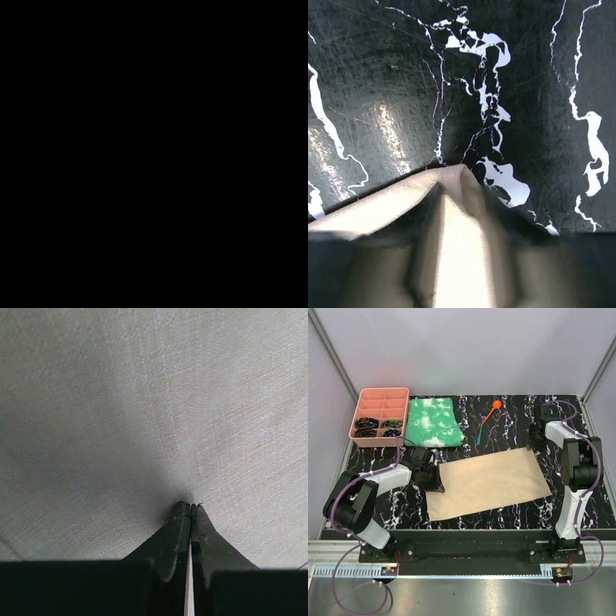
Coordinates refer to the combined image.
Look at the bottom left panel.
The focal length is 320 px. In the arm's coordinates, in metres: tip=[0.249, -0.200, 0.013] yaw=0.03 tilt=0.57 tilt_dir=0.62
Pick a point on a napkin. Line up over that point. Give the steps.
Napkin: at (220, 375)
Spot straight below the gripper: (185, 502)
Offset right in the picture ≈ 0.015 m
Offset up in the picture ≈ 0.060 m
Picture right, in the arm's axes = (cos(yaw), sin(yaw)) = (cos(0.03), sin(0.03)) = (1.000, 0.030)
Picture up, in the arm's axes = (-sin(yaw), cos(yaw)) = (-0.030, 1.000)
Move = offset right × picture right + offset up × picture up = 0.015 × (1.000, 0.030) + 0.060 × (-0.030, 1.000) = (0.013, 0.060) m
New position = tip + move = (0.249, -0.200) + (0.013, 0.060) = (0.262, -0.140) m
Length of the move = √(0.013² + 0.060²) = 0.061 m
Already lined up (within 0.02 m)? 0.061 ≥ 0.02, so no
